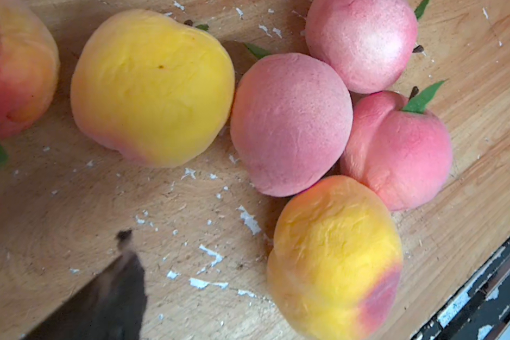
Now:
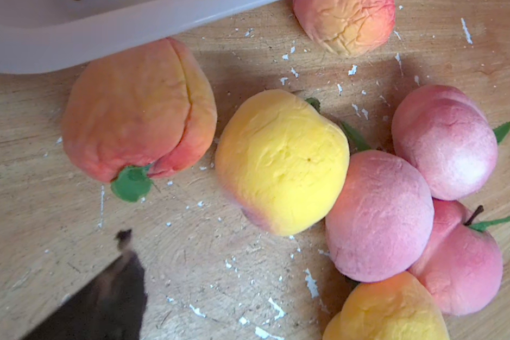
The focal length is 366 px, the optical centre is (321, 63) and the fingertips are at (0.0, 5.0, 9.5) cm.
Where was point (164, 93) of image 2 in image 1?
out of view
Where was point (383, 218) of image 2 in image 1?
[277, 114]
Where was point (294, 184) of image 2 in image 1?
[148, 98]
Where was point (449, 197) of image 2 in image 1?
[375, 87]
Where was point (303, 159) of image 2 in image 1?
[154, 68]
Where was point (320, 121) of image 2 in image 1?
[174, 26]
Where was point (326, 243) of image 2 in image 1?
[245, 169]
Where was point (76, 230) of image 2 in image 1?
out of view
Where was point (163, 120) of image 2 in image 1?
out of view
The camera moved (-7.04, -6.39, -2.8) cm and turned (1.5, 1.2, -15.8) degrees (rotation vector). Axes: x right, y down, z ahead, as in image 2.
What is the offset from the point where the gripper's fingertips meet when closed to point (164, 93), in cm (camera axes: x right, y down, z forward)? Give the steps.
Match in image 1: out of view, so can't triangulate
Depth by eye ≈ 17.2 cm
Right of the camera = (x - centre x) × depth / focal length = (164 - 321) × 17.2 / 366 = -7.4 cm
Down from the camera = (y - centre y) × depth / focal length = (93 - 63) × 17.2 / 366 = 1.4 cm
Offset = (right, down, depth) - fingertips = (-7.4, 1.4, 17.2) - (0.0, 5.0, 9.5) = (-7.4, -3.6, 7.7) cm
Between the fingers? no
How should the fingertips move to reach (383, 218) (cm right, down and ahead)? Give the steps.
Match in image 1: (277, 114)
Lens distortion: small
Corrected for the turn = (277, 114) rotated by (-1.5, -1.2, 15.8) degrees = (255, 109)
Parallax in x = 255 - 383 = -128 px
Pixels from centre = 255 - 321 = -66 px
Depth = (focal length × move right - pixels from centre × move ahead) / parallax = (366 × (-7.04) - (-66) × (-2.8)) / (-128) = (-2576.64 - 184.8) / (-128) = -2761.44 / (-128) = 21.6 cm
Right of the camera ≈ 3.6 cm
Down from the camera ≈ 8.6 cm
Offset = (right, down, depth) - fingertips = (3.6, 8.6, 21.6) - (0.0, 5.0, 9.5) = (3.6, 3.6, 12.1) cm
Between the fingers? no
